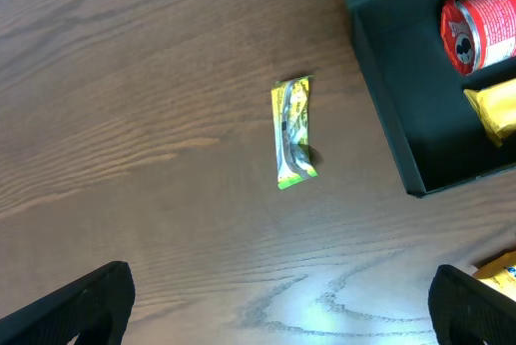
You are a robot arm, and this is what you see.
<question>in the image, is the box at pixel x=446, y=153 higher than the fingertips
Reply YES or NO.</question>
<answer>YES</answer>
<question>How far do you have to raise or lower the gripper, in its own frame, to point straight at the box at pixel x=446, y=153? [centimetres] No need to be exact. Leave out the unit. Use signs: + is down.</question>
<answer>7</answer>
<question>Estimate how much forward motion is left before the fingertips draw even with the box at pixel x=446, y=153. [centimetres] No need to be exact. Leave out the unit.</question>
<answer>24</answer>
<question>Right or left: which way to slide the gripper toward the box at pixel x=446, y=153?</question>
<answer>right</answer>
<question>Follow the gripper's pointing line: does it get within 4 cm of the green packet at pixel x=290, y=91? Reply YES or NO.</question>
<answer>YES</answer>
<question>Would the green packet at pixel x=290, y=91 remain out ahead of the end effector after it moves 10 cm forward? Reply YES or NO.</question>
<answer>YES</answer>
